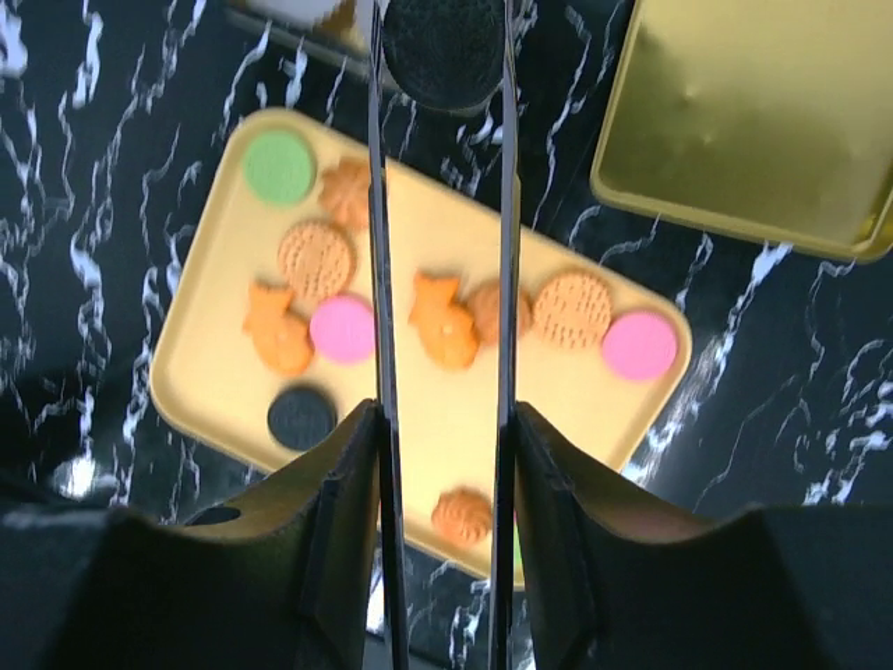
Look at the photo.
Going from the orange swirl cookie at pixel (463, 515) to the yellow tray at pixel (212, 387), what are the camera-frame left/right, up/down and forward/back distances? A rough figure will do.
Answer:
17 cm to the left / 9 cm up / 1 cm forward
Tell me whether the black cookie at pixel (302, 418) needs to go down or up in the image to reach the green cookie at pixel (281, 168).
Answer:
up
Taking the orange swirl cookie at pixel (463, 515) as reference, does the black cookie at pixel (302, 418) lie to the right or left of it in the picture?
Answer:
left
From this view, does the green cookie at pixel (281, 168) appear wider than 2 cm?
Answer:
yes
